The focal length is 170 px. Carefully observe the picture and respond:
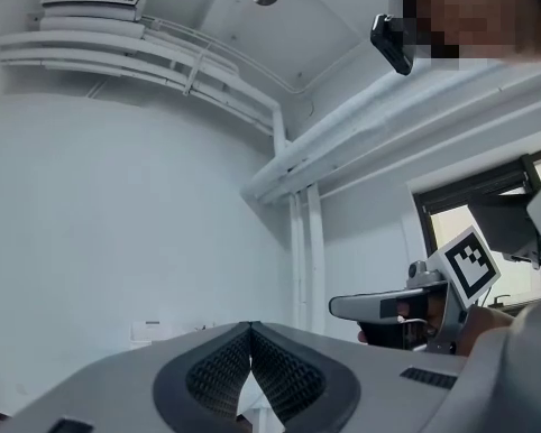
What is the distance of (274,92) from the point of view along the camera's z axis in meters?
1.77

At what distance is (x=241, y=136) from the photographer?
178.4cm

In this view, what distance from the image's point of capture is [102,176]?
805 mm

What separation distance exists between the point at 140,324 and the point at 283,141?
1.53 metres

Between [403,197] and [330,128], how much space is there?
63.9 cm

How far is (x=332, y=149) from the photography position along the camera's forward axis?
3.389ft

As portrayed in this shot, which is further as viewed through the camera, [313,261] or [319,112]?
[319,112]

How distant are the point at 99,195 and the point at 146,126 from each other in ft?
2.32

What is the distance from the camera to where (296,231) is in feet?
4.37

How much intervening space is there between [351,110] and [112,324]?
5.642ft

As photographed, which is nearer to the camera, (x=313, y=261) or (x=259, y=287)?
(x=313, y=261)

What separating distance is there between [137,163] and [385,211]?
5.712ft

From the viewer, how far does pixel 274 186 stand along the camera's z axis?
143.3cm

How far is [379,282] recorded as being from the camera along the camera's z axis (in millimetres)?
945

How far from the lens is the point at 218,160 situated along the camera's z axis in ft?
4.82

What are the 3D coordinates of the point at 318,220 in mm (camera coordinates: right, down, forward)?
(347, 25, 1230)

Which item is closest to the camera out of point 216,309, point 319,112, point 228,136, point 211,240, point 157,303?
point 157,303

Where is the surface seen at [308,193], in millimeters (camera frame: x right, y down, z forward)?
(295, -182, 1335)

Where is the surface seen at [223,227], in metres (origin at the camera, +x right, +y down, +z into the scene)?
(-0.365, 0.081, 1.292)

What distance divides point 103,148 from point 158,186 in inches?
20.47

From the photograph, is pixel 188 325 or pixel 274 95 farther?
pixel 274 95

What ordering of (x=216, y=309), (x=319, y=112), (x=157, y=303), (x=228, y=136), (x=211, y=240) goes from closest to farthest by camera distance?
(x=157, y=303) → (x=216, y=309) → (x=211, y=240) → (x=319, y=112) → (x=228, y=136)

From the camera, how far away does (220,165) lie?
4.825 ft
